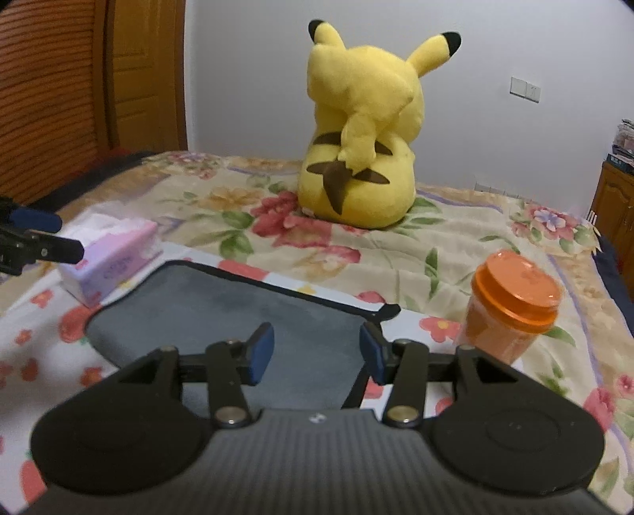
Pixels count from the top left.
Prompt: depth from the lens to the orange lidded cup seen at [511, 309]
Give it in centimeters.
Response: 17

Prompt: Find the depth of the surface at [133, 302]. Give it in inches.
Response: 12

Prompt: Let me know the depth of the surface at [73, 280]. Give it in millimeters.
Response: 276

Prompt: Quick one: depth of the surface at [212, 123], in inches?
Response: 65

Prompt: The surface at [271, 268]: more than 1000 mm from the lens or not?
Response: no

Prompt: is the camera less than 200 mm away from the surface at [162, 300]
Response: no

